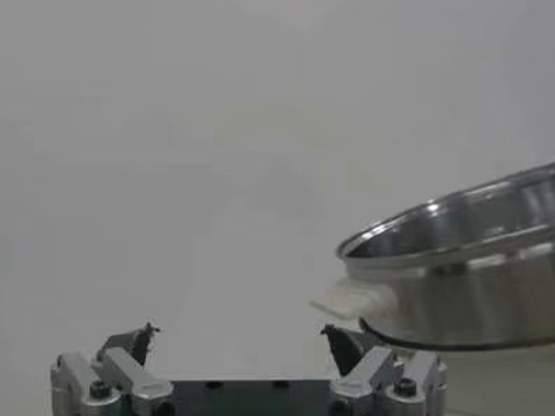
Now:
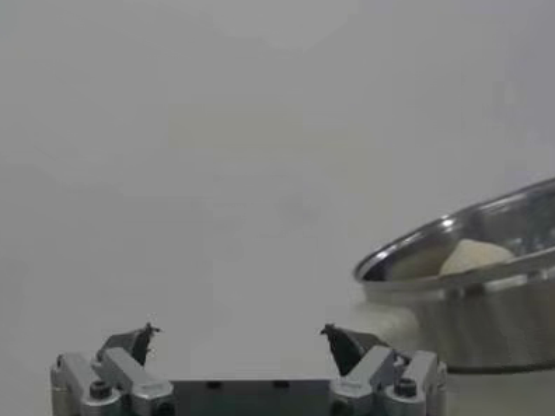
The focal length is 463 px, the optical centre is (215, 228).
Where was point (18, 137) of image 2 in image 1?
[7, 102]
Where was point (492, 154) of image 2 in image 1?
[481, 143]
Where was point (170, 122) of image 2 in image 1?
[162, 94]
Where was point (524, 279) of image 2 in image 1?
[503, 258]
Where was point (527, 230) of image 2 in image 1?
[508, 215]
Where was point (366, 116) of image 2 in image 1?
[359, 99]
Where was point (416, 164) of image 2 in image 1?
[406, 149]
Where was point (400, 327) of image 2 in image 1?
[379, 303]
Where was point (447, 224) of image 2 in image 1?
[433, 209]
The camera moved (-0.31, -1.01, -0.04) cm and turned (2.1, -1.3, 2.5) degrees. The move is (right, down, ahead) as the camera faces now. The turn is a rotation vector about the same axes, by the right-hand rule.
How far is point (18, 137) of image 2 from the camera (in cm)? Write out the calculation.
Same point in image 1: (7, 102)
Lens distortion: small
Corrected for the turn = (7, 102) rotated by (-2.1, 1.3, -2.5) degrees = (16, 130)
Shift in y = 130 - 137 = -7 px, too small to triangulate
Estimated depth: about 64.0 cm
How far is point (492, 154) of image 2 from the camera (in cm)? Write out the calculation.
Same point in image 1: (481, 143)
Lens distortion: small
Corrected for the turn = (481, 143) rotated by (-2.1, 1.3, -2.5) degrees = (490, 148)
Shift in y = 148 - 154 = -6 px, too small to triangulate
Estimated depth: about 68.7 cm
